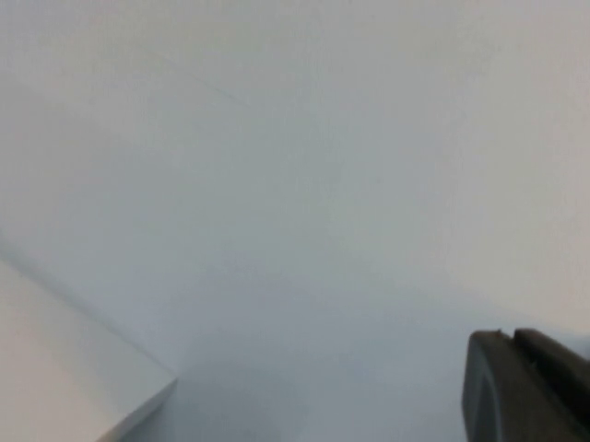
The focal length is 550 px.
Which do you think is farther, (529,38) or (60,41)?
(60,41)

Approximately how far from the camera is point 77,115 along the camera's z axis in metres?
0.627

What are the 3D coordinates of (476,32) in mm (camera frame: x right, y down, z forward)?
(156, -166, 483)

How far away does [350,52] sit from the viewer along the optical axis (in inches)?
20.53

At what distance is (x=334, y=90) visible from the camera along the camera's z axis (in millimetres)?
529

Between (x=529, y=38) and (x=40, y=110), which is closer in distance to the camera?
(x=529, y=38)

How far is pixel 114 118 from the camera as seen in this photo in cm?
61.4

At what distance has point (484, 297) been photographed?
1.689ft

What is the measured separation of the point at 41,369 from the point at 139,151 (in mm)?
245

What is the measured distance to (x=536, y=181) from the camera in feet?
1.587

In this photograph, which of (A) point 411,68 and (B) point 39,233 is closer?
(A) point 411,68

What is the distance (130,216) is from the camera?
62.2cm

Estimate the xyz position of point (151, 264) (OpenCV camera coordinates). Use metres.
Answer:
(-0.162, 0.047, 0.622)

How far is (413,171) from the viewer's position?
514mm

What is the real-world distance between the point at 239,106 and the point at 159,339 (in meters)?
0.279

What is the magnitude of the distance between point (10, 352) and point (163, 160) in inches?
9.67

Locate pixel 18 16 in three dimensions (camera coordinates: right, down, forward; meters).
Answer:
(-0.317, -0.238, 0.635)

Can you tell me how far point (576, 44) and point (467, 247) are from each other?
0.633ft

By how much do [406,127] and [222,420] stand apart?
370 mm

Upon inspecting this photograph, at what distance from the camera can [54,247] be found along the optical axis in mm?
657

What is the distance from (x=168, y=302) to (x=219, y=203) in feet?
0.437
